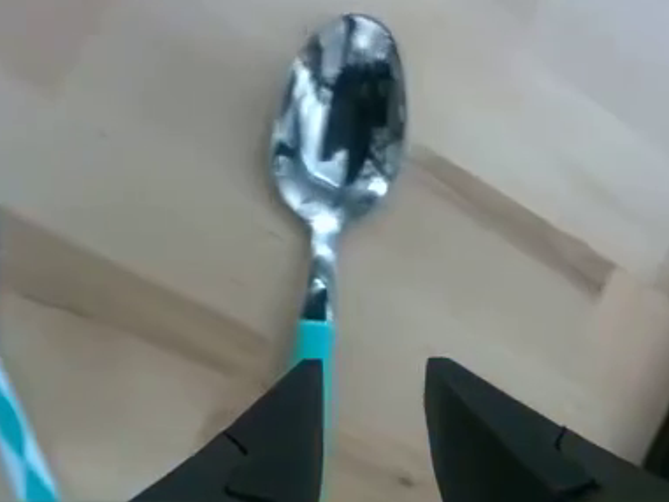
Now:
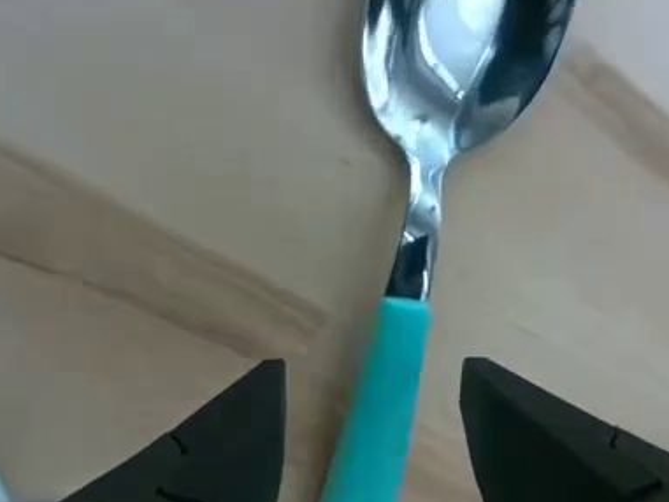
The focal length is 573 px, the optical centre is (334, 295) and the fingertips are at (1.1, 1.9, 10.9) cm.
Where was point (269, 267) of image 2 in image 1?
[219, 303]
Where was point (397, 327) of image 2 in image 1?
[312, 340]
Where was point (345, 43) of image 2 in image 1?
[261, 158]
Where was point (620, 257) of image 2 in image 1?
[475, 288]
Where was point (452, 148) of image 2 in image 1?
[338, 220]
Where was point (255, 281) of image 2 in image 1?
[209, 313]
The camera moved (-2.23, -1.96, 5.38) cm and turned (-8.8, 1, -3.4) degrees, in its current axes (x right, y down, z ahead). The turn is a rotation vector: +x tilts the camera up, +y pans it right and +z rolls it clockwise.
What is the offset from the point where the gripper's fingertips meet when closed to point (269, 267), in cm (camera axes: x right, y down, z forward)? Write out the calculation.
Match in image 1: (219, 303)
Lens distortion: small
Without the rotation = (219, 303) rotated by (8.8, -1, 3.4) degrees = (210, 207)
Disparity in y = 207 - 267 = -60 px
Pixels from centre = 207 - 295 = -88 px
Depth = (focal length × move down - pixels from centre × move ahead) / disparity = (573 × (-1.96) - (-88) × 5.38) / (-60) = (-1123.08 - (-473.44)) / (-60) = -649.64 / (-60) = 10.8 cm
Right of the camera = (x - centre x) × depth / focal length = (269 - 334) × 10.8 / 573 = -1.2 cm
Down from the camera = (y - centre y) × depth / focal length = (267 - 295) × 10.8 / 573 = -0.5 cm
From the fingertips = (right, down, depth) - fingertips = (-1.2, -0.5, 10.8) - (1.1, 1.9, 10.9) = (-2.3, -2.4, -0.1) cm
Would closing now pinch that exact spot? no
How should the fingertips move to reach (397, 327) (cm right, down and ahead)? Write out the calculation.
Match in image 1: (312, 340)
Lens distortion: small
Without the rotation = (312, 340) rotated by (8.8, -1, 3.4) degrees = (302, 250)
Disparity in x = 302 - 397 = -95 px
Pixels from centre = 302 - 334 = -32 px
Depth = (focal length × move right - pixels from centre × move ahead) / disparity = (573 × (-2.23) - (-32) × 5.38) / (-95) = (-1277.79 - (-172.16)) / (-95) = -1105.63 / (-95) = 11.6 cm
Right of the camera = (x - centre x) × depth / focal length = (397 - 334) × 11.6 / 573 = 1.3 cm
Down from the camera = (y - centre y) × depth / focal length = (327 - 295) × 11.6 / 573 = 0.6 cm
From the fingertips = (right, down, depth) - fingertips = (1.3, 0.6, 11.6) - (1.1, 1.9, 10.9) = (0.2, -1.3, 0.7) cm
Would closing now pinch that exact spot? maybe
